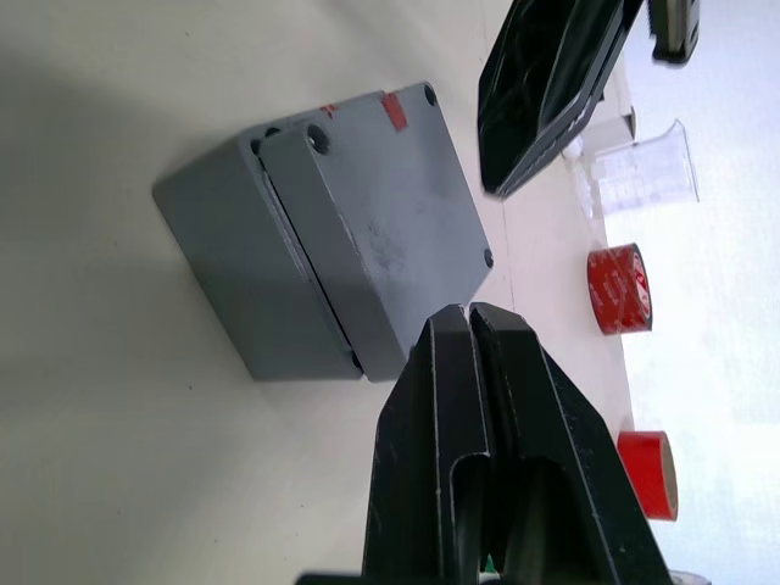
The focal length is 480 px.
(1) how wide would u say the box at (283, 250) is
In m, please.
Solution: Probably around 0.092 metres.
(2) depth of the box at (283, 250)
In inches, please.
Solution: Depth: 4.7 inches.
